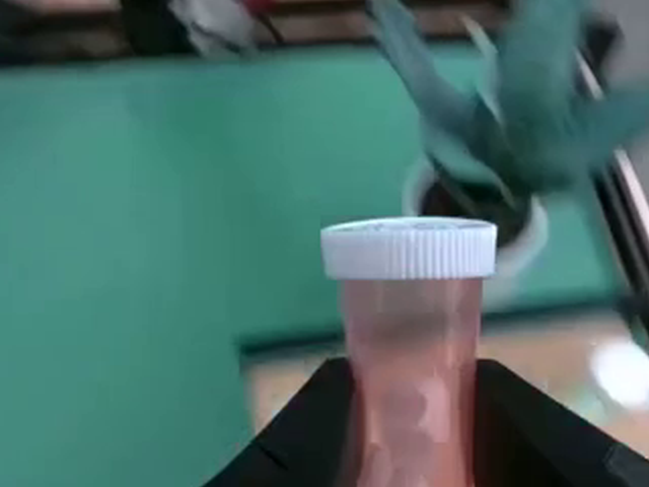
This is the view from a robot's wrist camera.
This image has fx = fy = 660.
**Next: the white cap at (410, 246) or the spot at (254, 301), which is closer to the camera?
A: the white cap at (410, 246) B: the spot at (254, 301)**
A

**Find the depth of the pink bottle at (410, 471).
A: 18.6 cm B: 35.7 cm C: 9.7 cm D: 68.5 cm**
C

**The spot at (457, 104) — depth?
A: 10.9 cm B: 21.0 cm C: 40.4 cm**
C

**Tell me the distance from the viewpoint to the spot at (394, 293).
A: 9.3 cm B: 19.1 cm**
A

